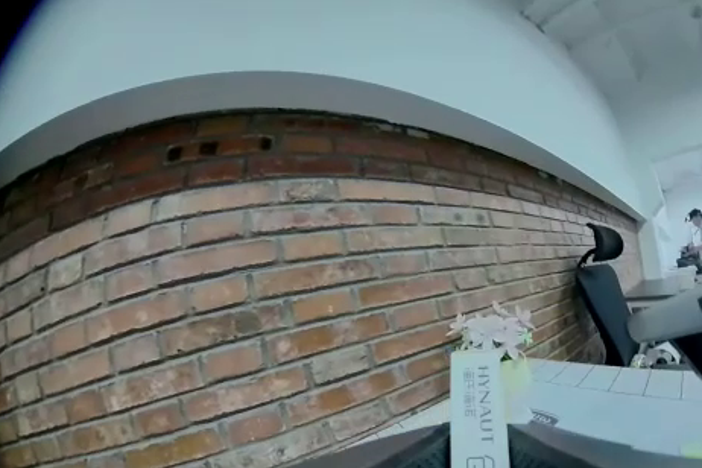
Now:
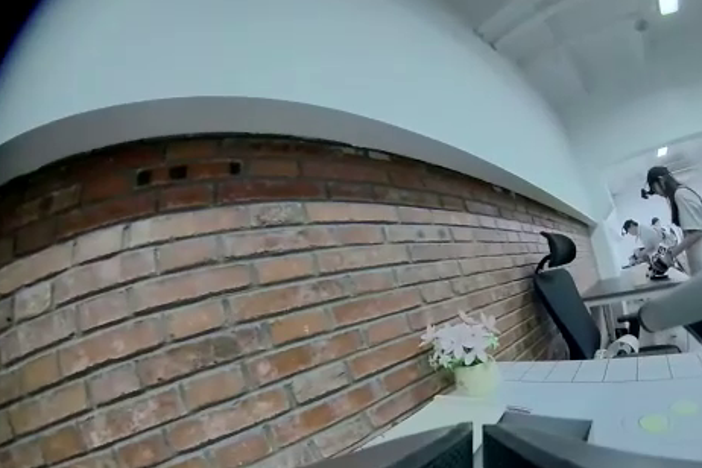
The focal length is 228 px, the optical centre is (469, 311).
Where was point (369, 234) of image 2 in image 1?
[403, 215]
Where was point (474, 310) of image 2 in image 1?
[509, 301]
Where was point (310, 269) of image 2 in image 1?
[338, 248]
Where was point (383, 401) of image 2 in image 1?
[404, 389]
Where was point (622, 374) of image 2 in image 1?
[664, 388]
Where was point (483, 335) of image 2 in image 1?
[516, 329]
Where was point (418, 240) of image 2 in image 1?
[455, 224]
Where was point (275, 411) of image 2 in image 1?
[292, 389]
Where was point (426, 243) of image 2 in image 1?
[463, 227]
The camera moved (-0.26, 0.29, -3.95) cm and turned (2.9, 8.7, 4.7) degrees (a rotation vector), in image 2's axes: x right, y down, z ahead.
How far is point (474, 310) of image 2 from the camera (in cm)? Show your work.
Match in image 1: (509, 301)
Lens distortion: small
Without the rotation = (509, 301) rotated by (-2.9, -8.7, -4.7) degrees = (474, 311)
Parallax in y = 311 - 310 = 1 px, too small to triangulate
Estimated depth ≈ 76.5 cm
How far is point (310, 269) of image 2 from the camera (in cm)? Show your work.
Match in image 1: (338, 248)
Lens distortion: too large to triangulate
Estimated depth ≈ 41.3 cm
